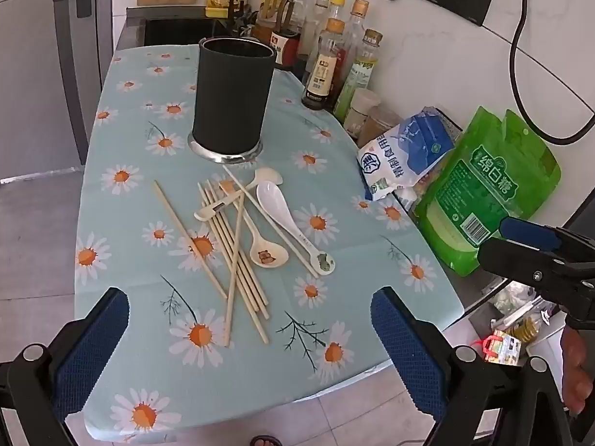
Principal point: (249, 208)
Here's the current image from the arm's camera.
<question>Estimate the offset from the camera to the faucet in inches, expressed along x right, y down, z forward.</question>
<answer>[-3.5, -31.7, 39.7]</answer>
